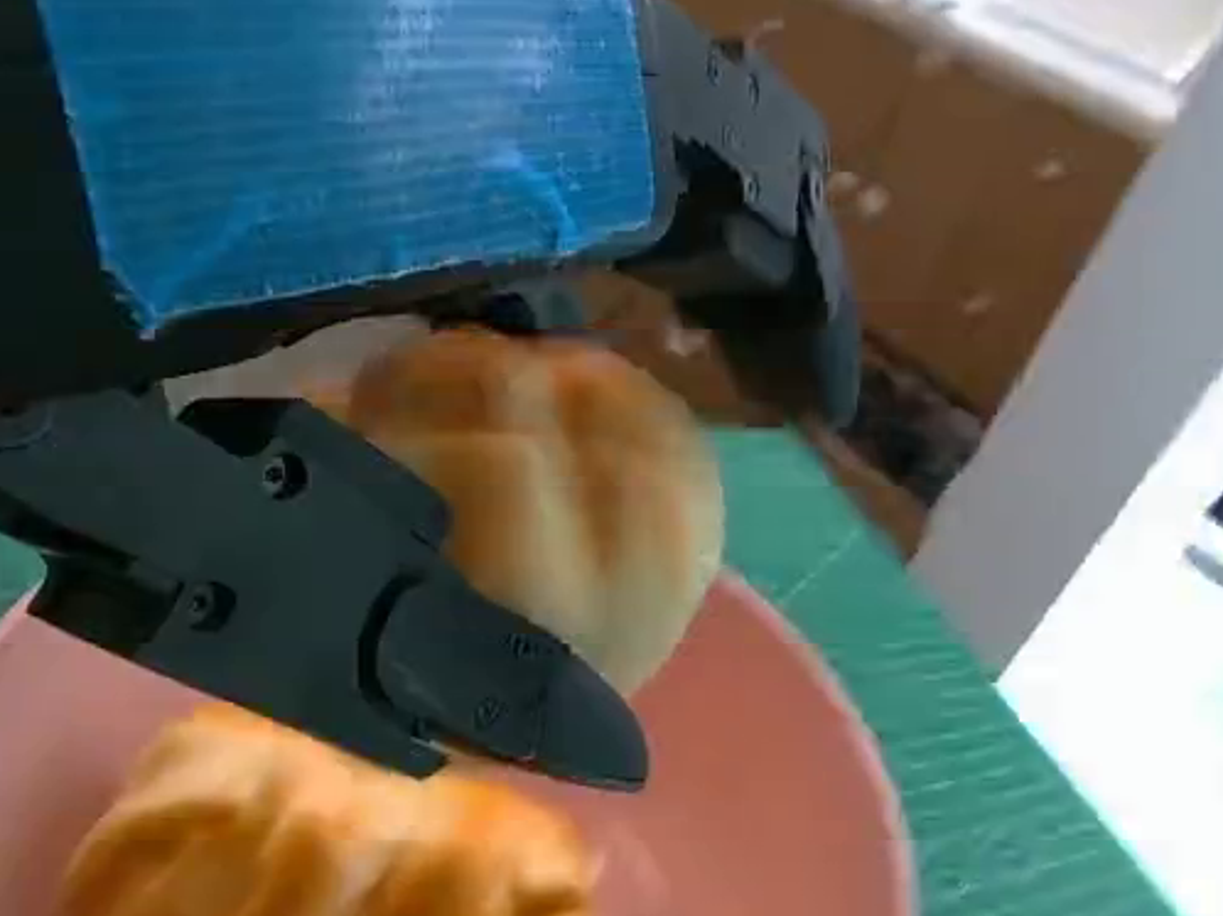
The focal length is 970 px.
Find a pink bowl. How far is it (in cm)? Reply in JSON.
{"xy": [755, 875], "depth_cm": 24.7}
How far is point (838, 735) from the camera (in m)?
0.24
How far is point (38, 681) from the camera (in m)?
0.19
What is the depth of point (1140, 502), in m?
0.86
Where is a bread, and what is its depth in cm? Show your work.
Position in the image: (259, 863)
Edges: (79, 850), (585, 850)
Size in pixels = 585 - 79 = 506 px
Physical size ≈ 10.5 cm
Distance from the camera = focal length × physical size / size in pixels = 970 × 10.5 / 506 = 20.1 cm
